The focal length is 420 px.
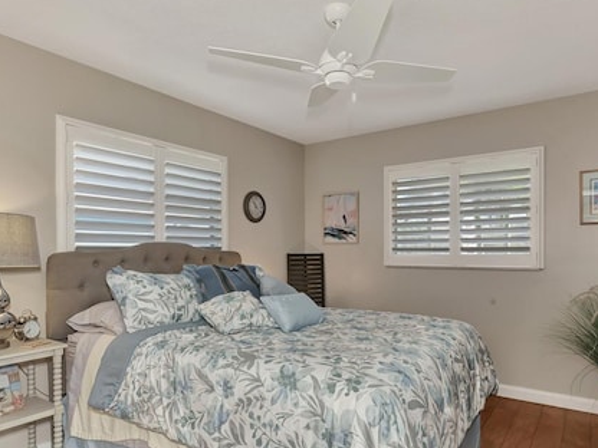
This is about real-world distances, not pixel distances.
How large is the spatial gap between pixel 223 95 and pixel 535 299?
120 inches

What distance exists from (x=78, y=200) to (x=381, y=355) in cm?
218

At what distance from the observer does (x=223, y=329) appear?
2292 millimetres

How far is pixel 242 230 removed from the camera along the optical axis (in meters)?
4.05

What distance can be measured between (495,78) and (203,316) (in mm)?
2568

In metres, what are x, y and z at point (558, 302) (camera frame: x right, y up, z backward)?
(2.10, -0.64, -3.26)

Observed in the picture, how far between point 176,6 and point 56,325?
1.93 m

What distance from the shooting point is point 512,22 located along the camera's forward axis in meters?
2.25

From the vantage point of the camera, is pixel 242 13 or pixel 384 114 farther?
pixel 384 114

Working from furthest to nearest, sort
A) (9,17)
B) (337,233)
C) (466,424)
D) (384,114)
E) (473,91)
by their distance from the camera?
(337,233)
(384,114)
(473,91)
(9,17)
(466,424)

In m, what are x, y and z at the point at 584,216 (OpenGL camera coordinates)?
(2.24, 0.06, -3.18)

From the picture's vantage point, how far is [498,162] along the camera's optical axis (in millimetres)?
3576

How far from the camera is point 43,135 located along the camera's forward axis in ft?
8.84

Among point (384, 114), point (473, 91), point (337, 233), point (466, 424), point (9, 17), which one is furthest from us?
point (337, 233)

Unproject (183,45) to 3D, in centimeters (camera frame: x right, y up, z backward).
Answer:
(-68, 106, -261)

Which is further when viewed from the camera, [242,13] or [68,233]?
[68,233]

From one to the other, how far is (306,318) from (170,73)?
1933mm

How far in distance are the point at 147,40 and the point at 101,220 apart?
120 centimetres

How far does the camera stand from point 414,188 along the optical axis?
4.06 m

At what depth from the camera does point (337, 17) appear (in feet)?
6.77

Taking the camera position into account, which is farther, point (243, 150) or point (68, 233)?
point (243, 150)

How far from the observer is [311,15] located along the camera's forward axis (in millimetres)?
2216

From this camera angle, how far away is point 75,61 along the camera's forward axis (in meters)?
2.88
